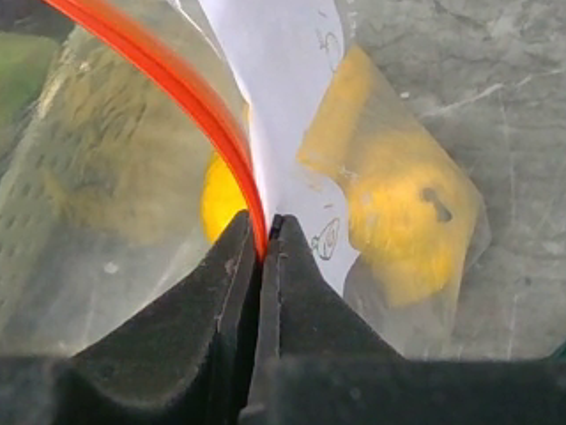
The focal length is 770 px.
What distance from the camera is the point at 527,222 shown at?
1.204ft

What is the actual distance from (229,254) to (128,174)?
28.7cm

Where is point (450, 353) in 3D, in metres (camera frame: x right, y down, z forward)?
(0.079, 0.066, 0.372)

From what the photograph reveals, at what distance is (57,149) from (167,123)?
6.4 centimetres

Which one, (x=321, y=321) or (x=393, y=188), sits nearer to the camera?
(x=321, y=321)

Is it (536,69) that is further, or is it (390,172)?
(536,69)

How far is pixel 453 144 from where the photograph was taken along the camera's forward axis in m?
0.372

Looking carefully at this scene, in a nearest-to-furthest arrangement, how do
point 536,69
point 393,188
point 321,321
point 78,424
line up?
point 78,424 → point 321,321 → point 393,188 → point 536,69

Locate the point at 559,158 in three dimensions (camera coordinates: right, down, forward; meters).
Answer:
(0.133, -0.026, 0.365)

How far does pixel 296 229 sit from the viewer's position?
13.3 cm

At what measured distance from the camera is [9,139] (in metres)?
0.339

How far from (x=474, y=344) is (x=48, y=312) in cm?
21.3

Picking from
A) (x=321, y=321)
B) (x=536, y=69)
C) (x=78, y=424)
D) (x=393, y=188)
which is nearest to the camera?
(x=78, y=424)

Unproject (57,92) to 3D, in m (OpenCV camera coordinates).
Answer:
(-0.095, -0.051, 0.320)

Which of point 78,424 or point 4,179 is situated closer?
point 78,424

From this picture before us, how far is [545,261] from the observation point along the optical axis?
0.366m

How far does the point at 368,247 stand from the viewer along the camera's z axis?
0.310m

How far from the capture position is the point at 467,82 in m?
0.371

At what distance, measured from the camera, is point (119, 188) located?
1.297ft

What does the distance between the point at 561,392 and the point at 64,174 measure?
35.9 cm

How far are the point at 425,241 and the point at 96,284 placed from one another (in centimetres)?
17.4

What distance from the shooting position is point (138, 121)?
39.3 centimetres

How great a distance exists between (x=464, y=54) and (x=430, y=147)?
5.6 cm
